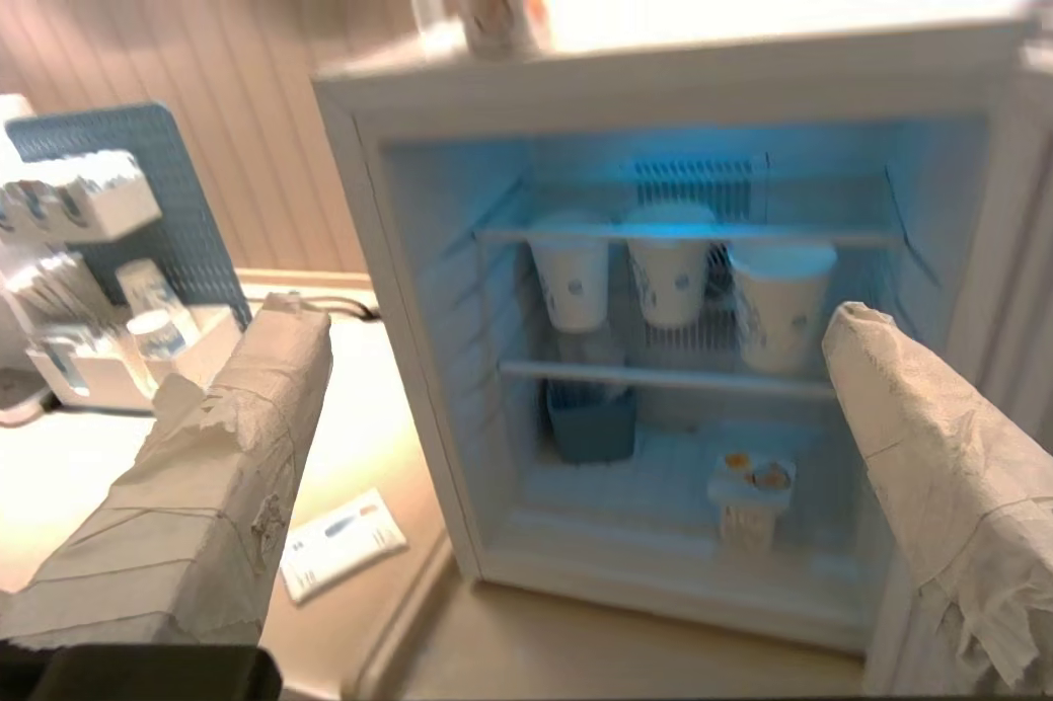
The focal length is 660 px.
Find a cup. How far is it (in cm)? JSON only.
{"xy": [781, 271], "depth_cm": 45.8}
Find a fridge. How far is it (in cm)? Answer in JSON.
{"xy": [934, 135], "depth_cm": 36.0}
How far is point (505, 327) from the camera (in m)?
0.564
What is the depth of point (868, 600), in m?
0.481
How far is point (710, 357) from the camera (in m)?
0.548
